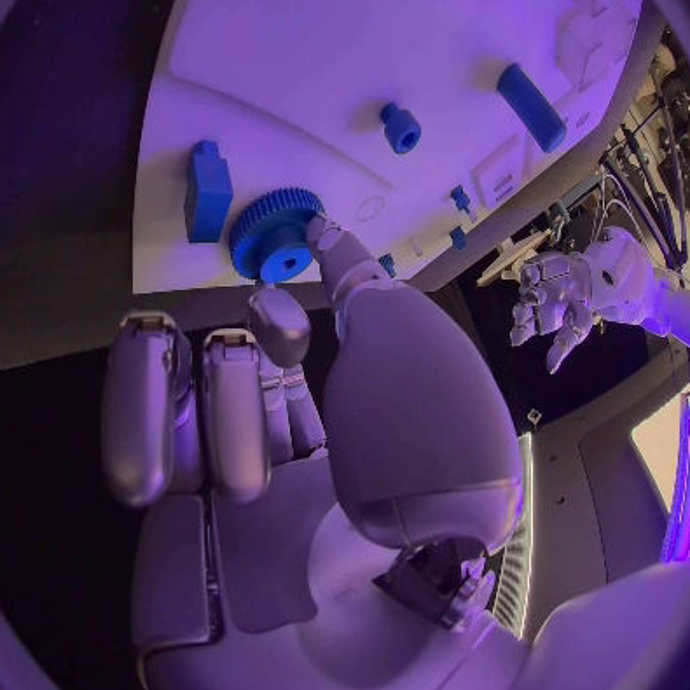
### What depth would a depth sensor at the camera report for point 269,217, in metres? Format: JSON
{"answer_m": 0.104}

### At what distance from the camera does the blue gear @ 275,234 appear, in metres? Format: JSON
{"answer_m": 0.118}

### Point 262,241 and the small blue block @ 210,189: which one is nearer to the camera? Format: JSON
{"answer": "small blue block @ 210,189"}

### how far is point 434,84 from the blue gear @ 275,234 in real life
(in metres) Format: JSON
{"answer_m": 0.098}

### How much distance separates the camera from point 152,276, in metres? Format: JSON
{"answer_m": 0.105}

